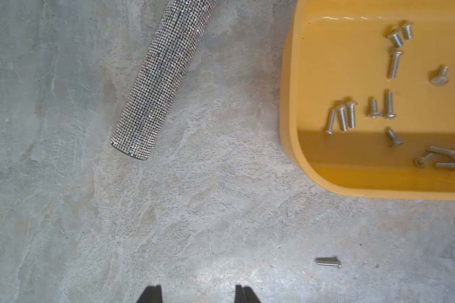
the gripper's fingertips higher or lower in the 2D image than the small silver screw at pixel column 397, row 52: Lower
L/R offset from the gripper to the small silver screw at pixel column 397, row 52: 7.1 inches right
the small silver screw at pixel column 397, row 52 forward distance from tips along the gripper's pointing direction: 7.0 inches
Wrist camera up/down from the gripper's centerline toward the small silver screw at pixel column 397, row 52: Up
